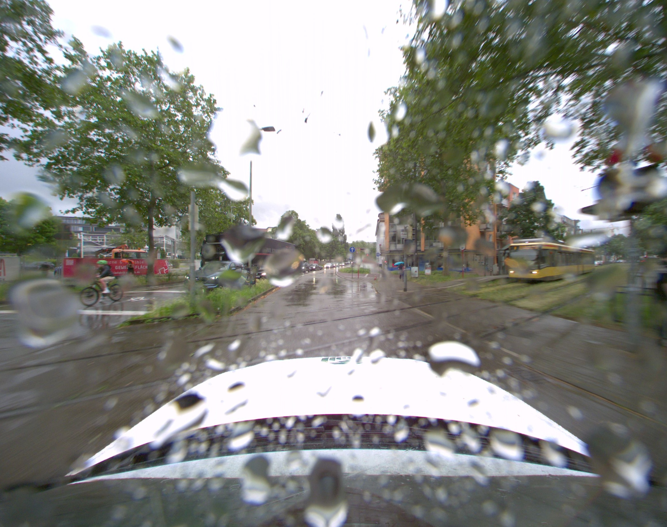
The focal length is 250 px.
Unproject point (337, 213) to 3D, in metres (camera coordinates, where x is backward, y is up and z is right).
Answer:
(-24.66, 4.72, -0.10)

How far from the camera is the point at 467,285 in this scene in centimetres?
1541

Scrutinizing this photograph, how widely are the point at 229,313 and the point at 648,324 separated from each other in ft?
31.8

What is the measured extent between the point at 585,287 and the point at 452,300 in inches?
434

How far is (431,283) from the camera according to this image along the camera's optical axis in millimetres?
18170

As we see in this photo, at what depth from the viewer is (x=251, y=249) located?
40.6 feet

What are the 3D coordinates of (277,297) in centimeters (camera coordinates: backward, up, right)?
(-1131, -156, -277)

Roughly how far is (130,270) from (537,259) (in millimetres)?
31409

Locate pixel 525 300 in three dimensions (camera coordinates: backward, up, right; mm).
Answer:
(-9876, -1502, 7421)

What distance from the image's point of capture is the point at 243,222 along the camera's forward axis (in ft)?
125

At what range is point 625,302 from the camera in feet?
14.2

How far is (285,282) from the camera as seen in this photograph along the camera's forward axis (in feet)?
62.3

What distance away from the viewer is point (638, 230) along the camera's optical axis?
4.42 metres

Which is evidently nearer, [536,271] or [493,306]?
[493,306]

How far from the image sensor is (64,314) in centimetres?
753

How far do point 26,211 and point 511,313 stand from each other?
49059mm

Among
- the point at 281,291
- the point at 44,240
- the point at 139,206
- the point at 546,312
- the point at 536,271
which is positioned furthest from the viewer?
the point at 44,240

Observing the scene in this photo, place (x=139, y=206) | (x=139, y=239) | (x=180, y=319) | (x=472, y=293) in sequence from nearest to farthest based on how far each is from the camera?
(x=180, y=319)
(x=472, y=293)
(x=139, y=206)
(x=139, y=239)

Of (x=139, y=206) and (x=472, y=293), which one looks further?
(x=139, y=206)

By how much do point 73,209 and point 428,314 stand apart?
2185 centimetres

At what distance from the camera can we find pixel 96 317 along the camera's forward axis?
8.98 meters

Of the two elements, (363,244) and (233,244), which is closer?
(233,244)

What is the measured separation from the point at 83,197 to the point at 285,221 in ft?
170
